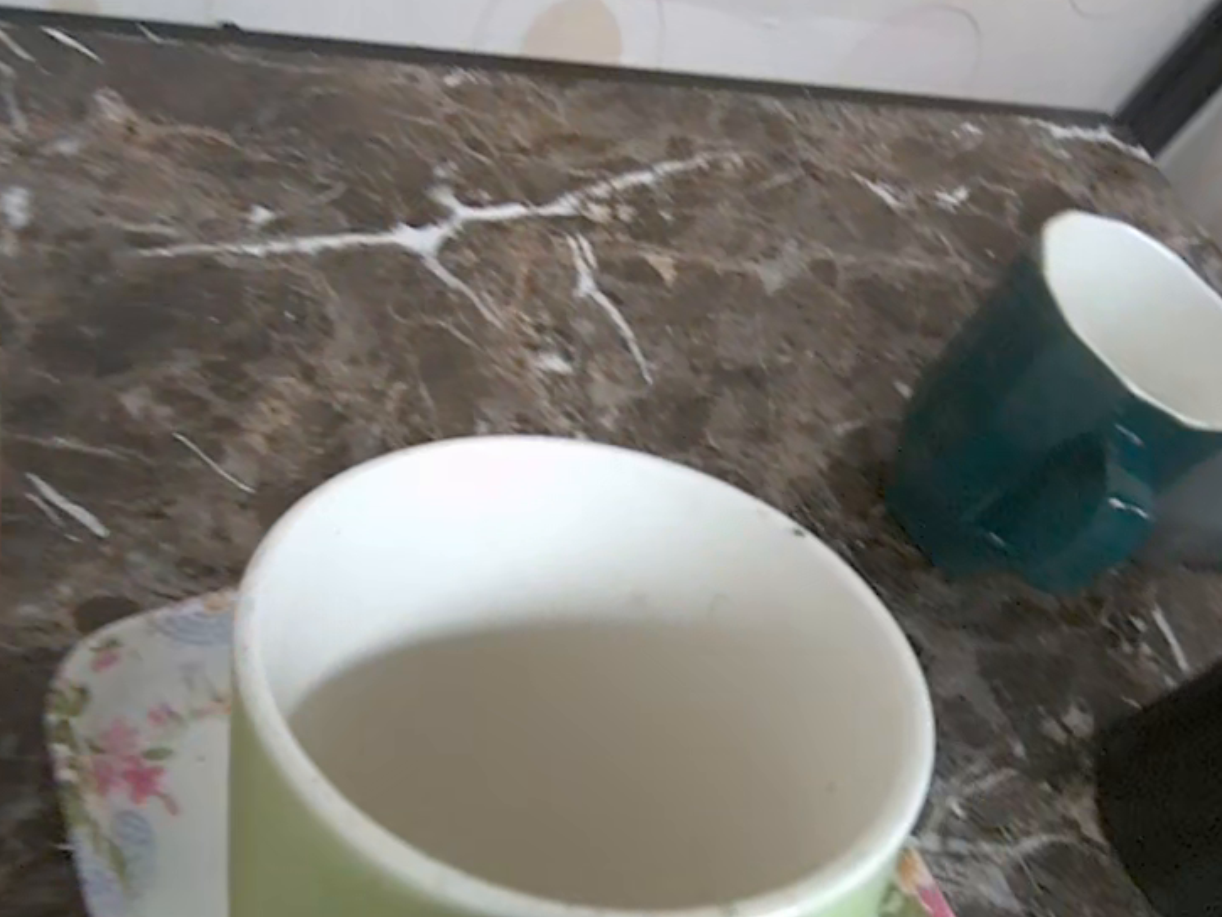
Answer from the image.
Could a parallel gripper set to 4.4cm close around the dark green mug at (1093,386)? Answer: no
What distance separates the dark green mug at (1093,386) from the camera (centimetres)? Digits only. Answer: 34.0
